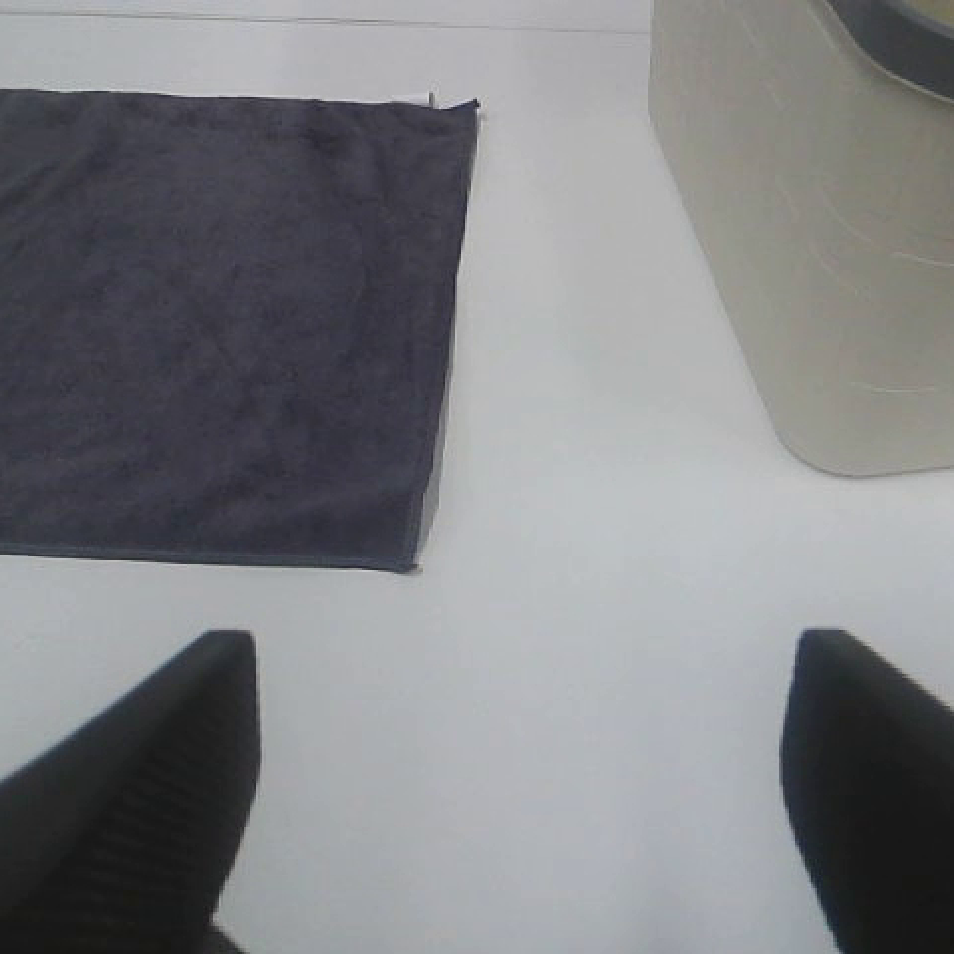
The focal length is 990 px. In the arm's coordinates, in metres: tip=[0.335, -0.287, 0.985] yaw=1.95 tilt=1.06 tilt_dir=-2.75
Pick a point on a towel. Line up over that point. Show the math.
Towel: at (165, 320)
Spot straight below the gripper: below the image
Error right in the image ≈ -0.175 m
Error up in the image ≈ 0.318 m
Image right, in the arm's axes = (cos(yaw), sin(yaw)) = (cos(1.95), sin(1.95)) = (-0.370, 0.929)
Image up, in the arm's axes = (-sin(yaw), cos(yaw)) = (-0.929, -0.370)
Move = error right × image right + error up × image up = -0.175 × (-0.370, 0.929) + 0.318 × (-0.929, -0.370) = (-0.231, -0.280) m
Goal = tip + move = (0.335, -0.287) + (-0.231, -0.280) = (0.104, -0.567) m
Distance to move = √((-0.231)² + (-0.280)²) = 0.363 m
Already lined up (within 0.02 m)? 0.363 ≥ 0.02, so no
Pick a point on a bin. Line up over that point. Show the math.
Bin: at (919, 261)
Spot straight below the gripper: below the image
Error right in the image ≈ 0.137 m
Error up in the image ≈ 0.208 m
Image right, in the arm's axes = (cos(yaw), sin(yaw)) = (cos(1.95), sin(1.95)) = (-0.370, 0.929)
Image up, in the arm's axes = (-sin(yaw), cos(yaw)) = (-0.929, -0.370)
Move = error right × image right + error up × image up = 0.137 × (-0.370, 0.929) + 0.208 × (-0.929, -0.370) = (-0.244, 0.050) m
Goal = tip + move = (0.335, -0.287) + (-0.244, 0.050) = (0.091, -0.237) m
Distance to move = √((-0.244)² + 0.050²) = 0.249 m
Already lined up (within 0.02 m)? 0.249 ≥ 0.02, so no
